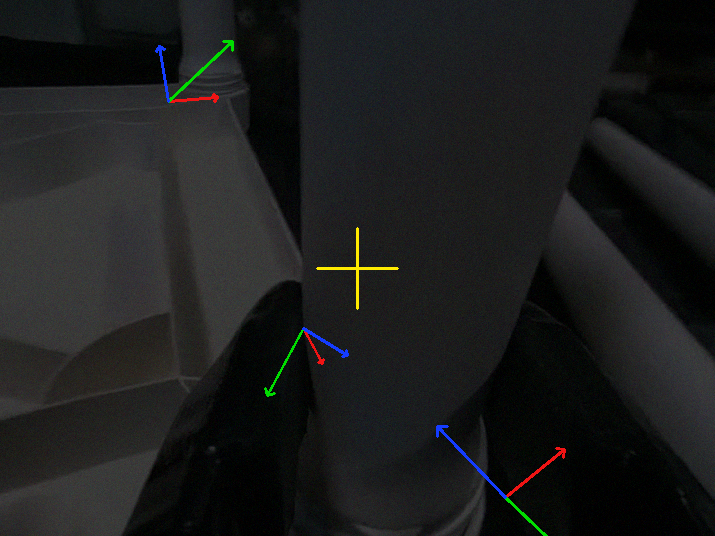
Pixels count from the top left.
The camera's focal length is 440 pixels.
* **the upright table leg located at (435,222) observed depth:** 54 mm
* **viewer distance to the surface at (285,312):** 74 mm
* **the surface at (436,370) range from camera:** 68 mm
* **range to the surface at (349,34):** 44 mm
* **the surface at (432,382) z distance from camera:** 69 mm
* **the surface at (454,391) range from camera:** 72 mm
